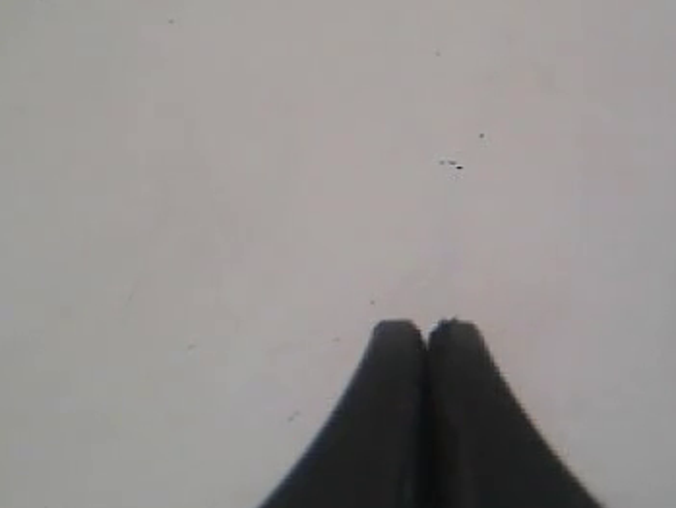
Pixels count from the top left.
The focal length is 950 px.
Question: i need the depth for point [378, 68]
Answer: 15 in

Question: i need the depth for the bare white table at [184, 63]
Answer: 16 in

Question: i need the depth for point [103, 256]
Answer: 14 in

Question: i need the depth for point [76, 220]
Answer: 14 in

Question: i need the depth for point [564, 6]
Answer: 14 in

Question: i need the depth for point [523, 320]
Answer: 11 in

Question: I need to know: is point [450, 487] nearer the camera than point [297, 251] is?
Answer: yes

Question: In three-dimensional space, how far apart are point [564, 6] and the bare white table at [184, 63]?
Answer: 6 in

